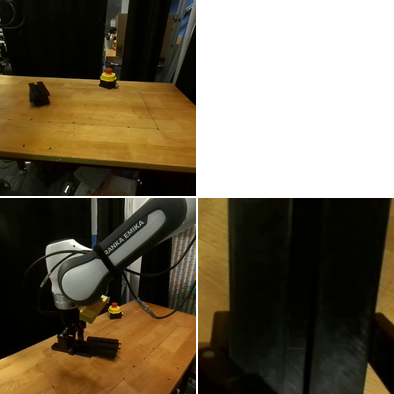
Give me the direct distance from the spot at (288, 243) to the spot at (215, 248). Use centimetres. Format: JSON
Answer: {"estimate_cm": 16.4}
Is the spot at (289, 311) nearer the camera than the spot at (215, 248) is? Format: JSON
Answer: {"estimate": true}
I want to know how far the spot at (254, 257) is from the camera. Use centimetres. Format: JSON
Answer: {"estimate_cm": 14.3}
